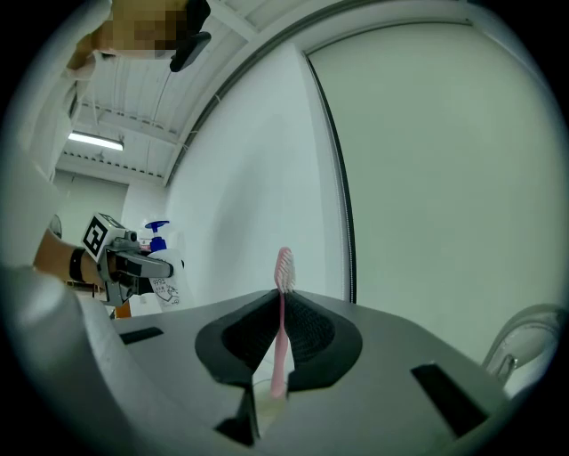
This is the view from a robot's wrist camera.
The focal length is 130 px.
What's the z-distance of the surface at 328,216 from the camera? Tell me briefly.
It's 258 millimeters away.
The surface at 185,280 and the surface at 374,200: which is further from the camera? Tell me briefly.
The surface at 374,200 lies farther out.
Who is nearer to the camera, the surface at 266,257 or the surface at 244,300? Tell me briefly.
The surface at 244,300 is in front.
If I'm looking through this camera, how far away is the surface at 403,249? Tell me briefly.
About 262 millimeters from the camera.
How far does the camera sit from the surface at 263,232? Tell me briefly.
Close to 330 millimeters.
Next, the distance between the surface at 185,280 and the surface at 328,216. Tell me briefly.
Looks like 298 millimeters.
